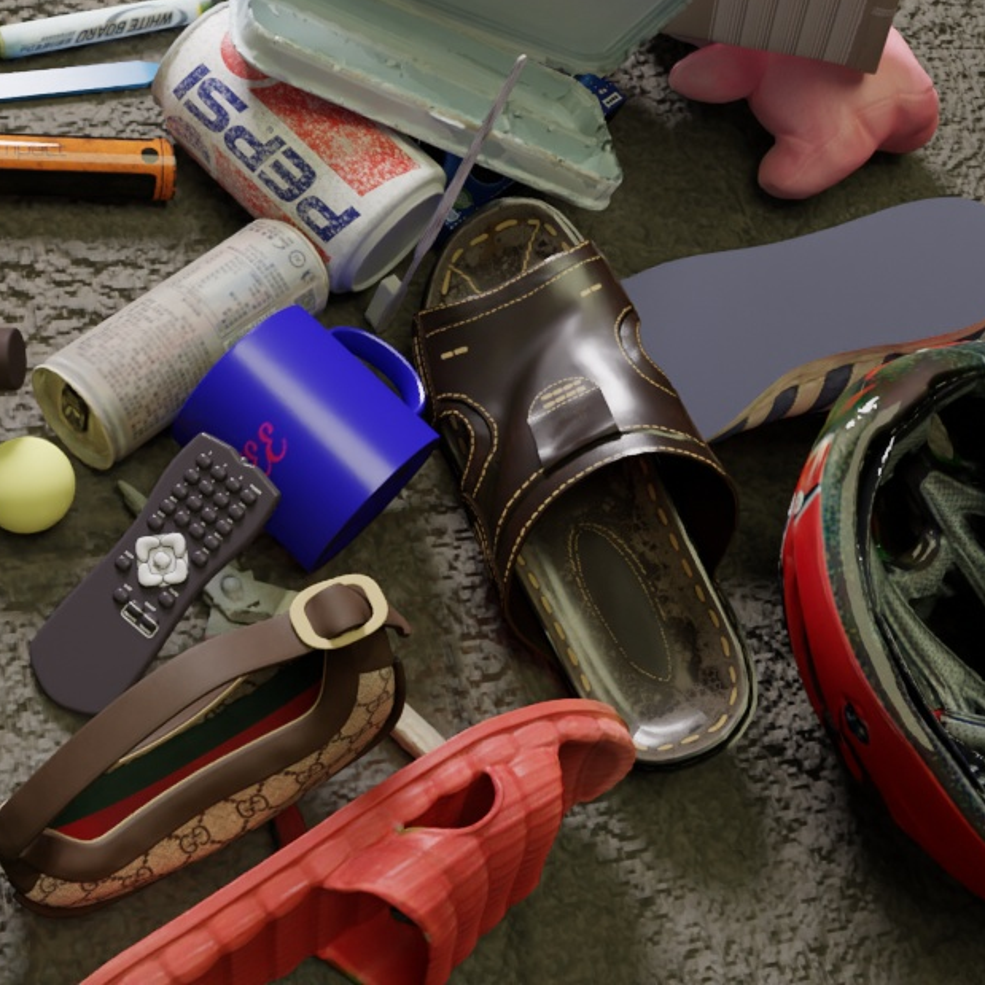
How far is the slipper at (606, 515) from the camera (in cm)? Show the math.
Edge pixels: (486, 207), (696, 761)
Actual size across the view ~ 25.8 cm
Apparent size = sqrt((696 - 486)**2 + (761 - 207)**2) = 592 px
Focal length ~ 1460 px
Depth = focal length * actual size / apparent size = 1460 * 25.8 / 592 = 63.6 cm
